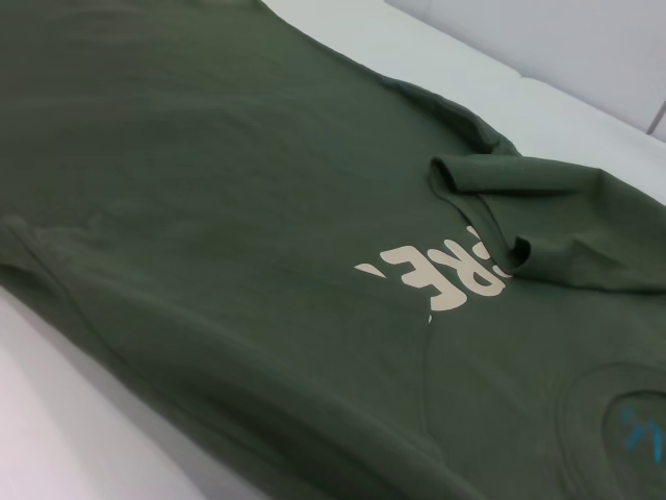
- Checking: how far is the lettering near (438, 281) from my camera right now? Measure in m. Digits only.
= 0.366
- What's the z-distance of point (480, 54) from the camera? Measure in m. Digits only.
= 0.896
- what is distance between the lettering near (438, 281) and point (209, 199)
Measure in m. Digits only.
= 0.143
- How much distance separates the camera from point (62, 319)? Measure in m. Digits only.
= 0.269
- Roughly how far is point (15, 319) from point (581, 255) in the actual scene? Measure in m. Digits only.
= 0.351
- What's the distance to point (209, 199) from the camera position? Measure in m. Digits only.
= 0.377
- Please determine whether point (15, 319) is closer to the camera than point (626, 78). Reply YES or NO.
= YES
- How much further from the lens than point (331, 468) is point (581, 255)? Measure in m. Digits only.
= 0.213
